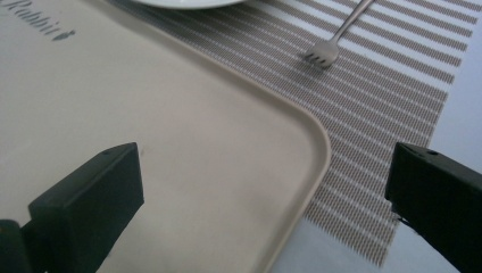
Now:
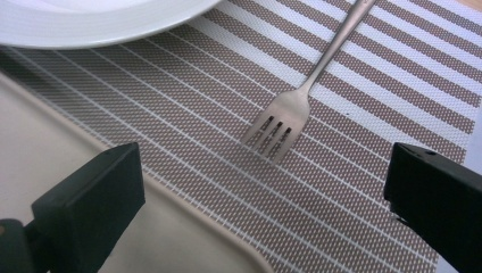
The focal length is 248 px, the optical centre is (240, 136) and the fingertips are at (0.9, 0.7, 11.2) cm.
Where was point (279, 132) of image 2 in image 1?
[317, 62]
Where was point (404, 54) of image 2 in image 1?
[403, 19]
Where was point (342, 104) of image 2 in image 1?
[361, 49]
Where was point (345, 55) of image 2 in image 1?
[362, 22]
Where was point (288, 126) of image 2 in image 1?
[323, 59]
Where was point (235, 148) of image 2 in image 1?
[291, 71]
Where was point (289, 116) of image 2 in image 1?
[324, 54]
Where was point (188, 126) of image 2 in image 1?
[259, 60]
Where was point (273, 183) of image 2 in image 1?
[316, 89]
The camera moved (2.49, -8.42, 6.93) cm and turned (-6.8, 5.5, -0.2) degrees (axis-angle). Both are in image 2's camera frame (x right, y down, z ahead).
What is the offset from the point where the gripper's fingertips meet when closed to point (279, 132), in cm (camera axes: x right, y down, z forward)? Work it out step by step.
Same point in image 1: (317, 62)
Lens distortion: small
Without the rotation = (317, 62) rotated by (6.8, -5.5, 0.2) degrees = (295, 31)
Disparity in y = 31 - 132 = -101 px
Pixels from centre = 31 - 136 = -105 px
Depth = (focal length · move down - pixels from centre · move ahead) / disparity = (248 · (-8.42) - (-105) · 6.93) / (-101) = (-2088.16 - (-727.65)) / (-101) = -1360.51 / (-101) = 13.5 cm
Right of the camera = (x - centre x) · depth / focal length = (279 - 240) · 13.5 / 248 = 2.1 cm
Down from the camera = (y - centre y) · depth / focal length = (132 - 136) · 13.5 / 248 = -0.2 cm
From the fingertips = (right, down, depth) - fingertips = (2.1, -0.2, 13.5) - (0.9, 0.7, 11.2) = (1.2, -0.9, 2.3) cm
If I closed now, would that point be between the fingertips? no
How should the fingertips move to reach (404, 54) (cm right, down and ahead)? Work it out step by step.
Same point in image 1: (403, 19)
Lens distortion: small
Without the rotation = (403, 19) rotated by (6.8, -5.5, 0.2) degrees = (380, -11)
Disparity in y = -11 - 54 = -65 px
Pixels from centre = -11 - 136 = -147 px
Depth = (focal length · move down - pixels from centre · move ahead) / disparity = (248 · (-8.42) - (-147) · 6.93) / (-65) = (-2088.16 - (-1018.71)) / (-65) = -1069.45 / (-65) = 16.5 cm
Right of the camera = (x - centre x) · depth / focal length = (404 - 240) · 16.5 / 248 = 10.9 cm
Down from the camera = (y - centre y) · depth / focal length = (54 - 136) · 16.5 / 248 = -5.5 cm
From the fingertips = (right, down, depth) - fingertips = (10.9, -5.5, 16.5) - (0.9, 0.7, 11.2) = (10.0, -6.2, 5.3) cm
If I closed now, would that point be between the fingertips? no
